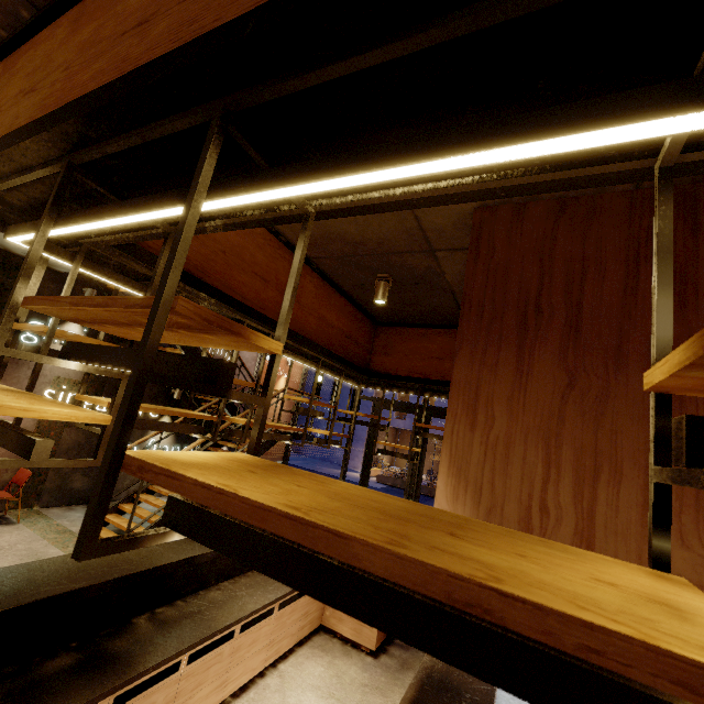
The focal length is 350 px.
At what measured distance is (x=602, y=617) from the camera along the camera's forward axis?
1.37 feet

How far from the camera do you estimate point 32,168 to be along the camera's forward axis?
1.57m

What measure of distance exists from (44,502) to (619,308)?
9.83m

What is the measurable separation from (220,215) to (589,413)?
2309mm

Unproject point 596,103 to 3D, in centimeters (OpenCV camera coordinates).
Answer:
(52, -53, 75)

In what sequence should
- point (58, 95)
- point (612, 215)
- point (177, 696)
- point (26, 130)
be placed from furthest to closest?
point (177, 696)
point (612, 215)
point (58, 95)
point (26, 130)

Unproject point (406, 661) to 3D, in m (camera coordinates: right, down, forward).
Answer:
(0.70, 3.96, 4.50)

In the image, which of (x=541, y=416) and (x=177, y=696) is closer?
(x=541, y=416)

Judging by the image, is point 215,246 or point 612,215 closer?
point 612,215

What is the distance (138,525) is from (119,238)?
5601 mm

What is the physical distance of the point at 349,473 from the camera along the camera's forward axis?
23.9 m

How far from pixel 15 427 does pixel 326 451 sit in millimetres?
28463

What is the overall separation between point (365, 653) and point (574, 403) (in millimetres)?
4407

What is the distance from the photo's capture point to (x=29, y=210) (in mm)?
2021

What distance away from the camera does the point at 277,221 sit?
162cm

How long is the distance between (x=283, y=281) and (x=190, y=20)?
2.85 meters

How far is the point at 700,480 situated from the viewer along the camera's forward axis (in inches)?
21.2

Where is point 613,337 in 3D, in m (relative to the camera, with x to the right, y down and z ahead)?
(1.59, -0.09, 2.15)

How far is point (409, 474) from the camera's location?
29.0 ft

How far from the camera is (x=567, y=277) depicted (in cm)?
235

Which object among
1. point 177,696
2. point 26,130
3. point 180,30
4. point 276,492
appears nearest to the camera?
point 276,492

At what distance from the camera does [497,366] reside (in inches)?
94.1

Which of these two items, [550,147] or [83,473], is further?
[83,473]
